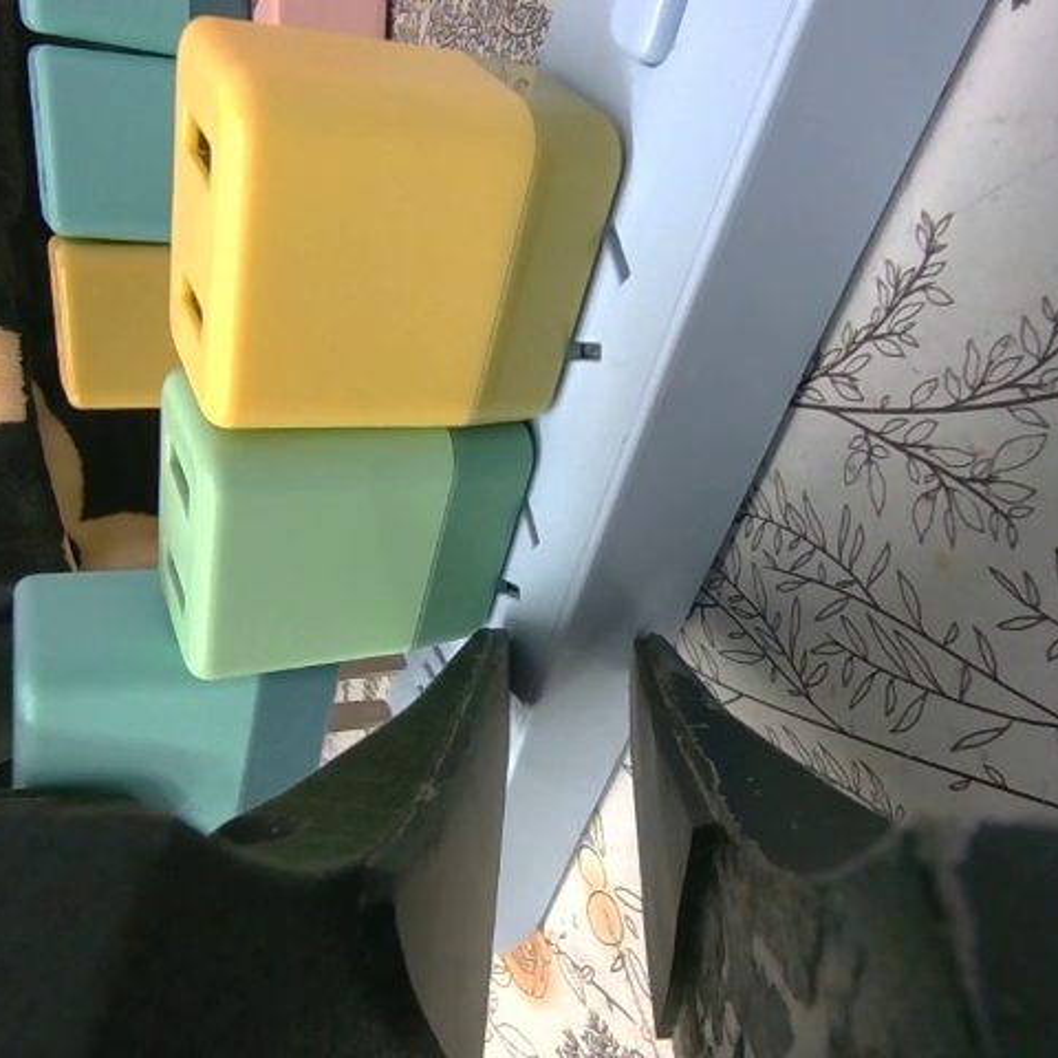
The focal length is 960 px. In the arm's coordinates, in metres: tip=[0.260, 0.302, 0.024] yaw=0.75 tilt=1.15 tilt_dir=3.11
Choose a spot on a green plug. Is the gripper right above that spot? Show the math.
Green plug: pixel (320, 554)
Where the gripper would land: (572, 657)
Error right in the image ≈ 0.001 m
Error up in the image ≈ 0.021 m
Image right, in the arm's axes = (cos(yaw), sin(yaw)) = (cos(0.75), sin(0.75)) = (0.732, 0.682)
Image up, in the arm's axes = (-sin(yaw), cos(yaw)) = (-0.682, 0.732)
Move = error right * image right + error up * image up = 0.001 * (0.732, 0.682) + 0.021 * (-0.682, 0.732) = (-0.014, 0.016) m
New position = tip + move = (0.260, 0.302) + (-0.014, 0.016) = (0.246, 0.318) m
Distance to move = sqrt((-0.014)^2 + 0.016^2) = 0.021 m
Lined up (within 0.02 m)? 0.021 >= 0.02, so no
